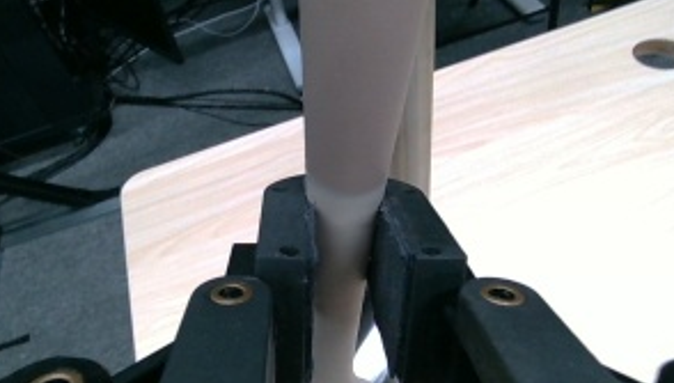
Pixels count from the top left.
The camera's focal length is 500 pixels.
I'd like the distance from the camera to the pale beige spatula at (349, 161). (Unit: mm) Estimated at 87 mm.
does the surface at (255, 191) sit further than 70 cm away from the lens no
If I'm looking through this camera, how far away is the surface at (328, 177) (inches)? About 3.6 in from the camera.
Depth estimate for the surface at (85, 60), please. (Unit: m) Depth: 1.490 m.
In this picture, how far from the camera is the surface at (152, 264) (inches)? The depth is 16.5 in.
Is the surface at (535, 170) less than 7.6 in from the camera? no
